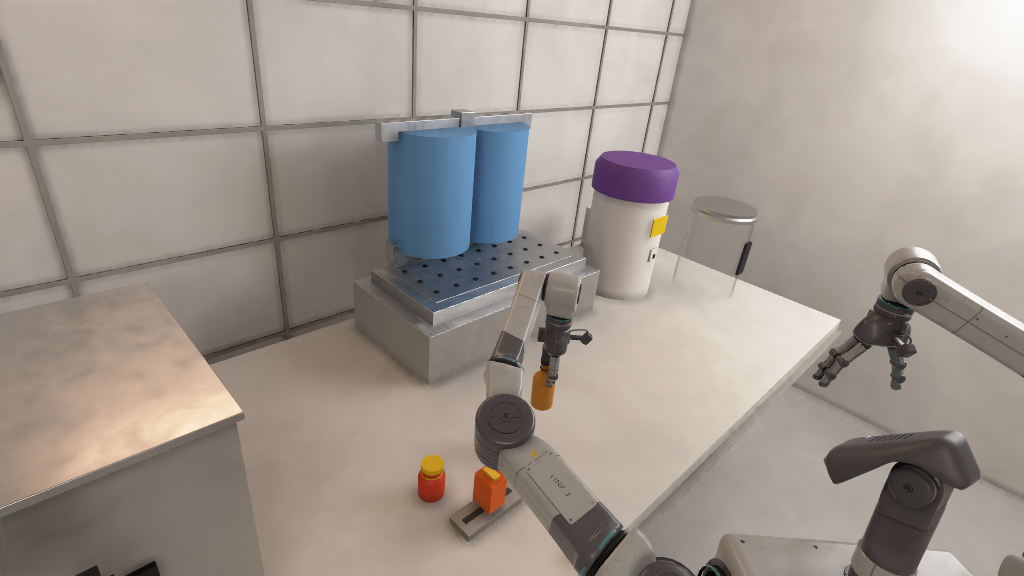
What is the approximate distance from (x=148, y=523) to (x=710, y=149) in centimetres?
335.9

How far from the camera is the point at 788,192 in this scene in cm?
308.7

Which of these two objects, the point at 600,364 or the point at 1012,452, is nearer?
the point at 600,364

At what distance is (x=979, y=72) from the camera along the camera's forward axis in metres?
2.385

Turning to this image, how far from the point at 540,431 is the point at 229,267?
123.2 cm

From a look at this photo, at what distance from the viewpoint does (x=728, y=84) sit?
316.9 cm

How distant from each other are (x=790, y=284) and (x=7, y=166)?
3524mm

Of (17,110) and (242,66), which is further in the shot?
(242,66)

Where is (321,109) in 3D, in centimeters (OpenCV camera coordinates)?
(-67.6, -63.4, 188.5)

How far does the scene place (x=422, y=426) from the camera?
4.977ft

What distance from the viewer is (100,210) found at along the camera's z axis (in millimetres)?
1547

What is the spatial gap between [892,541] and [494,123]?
5.540ft

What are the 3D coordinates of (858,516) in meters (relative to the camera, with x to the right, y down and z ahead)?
(1.615, 1.065, 2.474)

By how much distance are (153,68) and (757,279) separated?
3.211 meters

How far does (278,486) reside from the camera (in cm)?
128.7

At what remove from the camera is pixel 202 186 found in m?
1.712

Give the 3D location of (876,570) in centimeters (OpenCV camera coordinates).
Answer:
(44.9, 34.8, 65.4)

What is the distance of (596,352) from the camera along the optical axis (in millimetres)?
1944

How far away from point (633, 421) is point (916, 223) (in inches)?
83.57

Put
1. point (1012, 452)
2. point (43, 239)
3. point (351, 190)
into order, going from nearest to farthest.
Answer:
point (43, 239) < point (351, 190) < point (1012, 452)

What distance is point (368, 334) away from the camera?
6.217 feet

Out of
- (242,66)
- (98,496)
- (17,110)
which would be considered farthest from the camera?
(242,66)

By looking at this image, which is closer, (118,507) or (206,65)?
(118,507)
